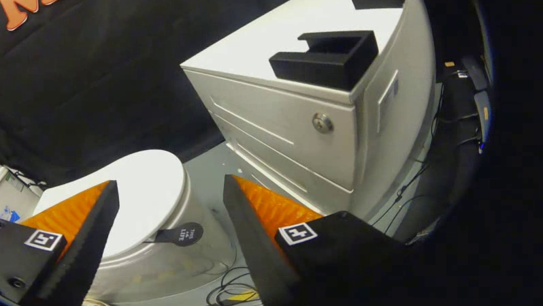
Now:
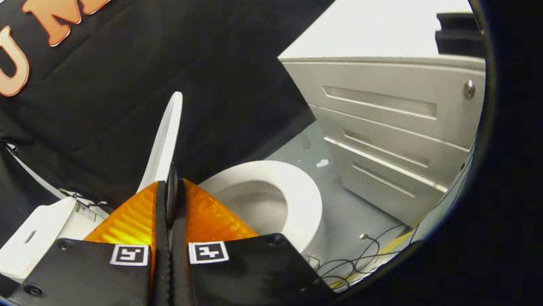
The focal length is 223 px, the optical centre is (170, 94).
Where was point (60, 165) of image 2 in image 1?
[6, 143]
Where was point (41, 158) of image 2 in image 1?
out of view
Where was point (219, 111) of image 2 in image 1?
[151, 106]
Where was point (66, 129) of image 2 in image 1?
[12, 109]
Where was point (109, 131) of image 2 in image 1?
[49, 114]
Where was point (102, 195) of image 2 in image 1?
[42, 175]
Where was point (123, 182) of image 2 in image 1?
[59, 165]
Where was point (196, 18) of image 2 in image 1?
[141, 18]
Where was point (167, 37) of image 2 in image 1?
[112, 33]
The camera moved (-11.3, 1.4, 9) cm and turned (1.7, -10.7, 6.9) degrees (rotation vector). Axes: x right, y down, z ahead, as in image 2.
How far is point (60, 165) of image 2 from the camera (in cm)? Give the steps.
Same point in image 1: (6, 143)
Lens distortion: too large to triangulate
Depth: about 119.1 cm
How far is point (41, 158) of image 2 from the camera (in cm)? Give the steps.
Same point in image 1: out of view, so can't triangulate
Depth: about 116.7 cm
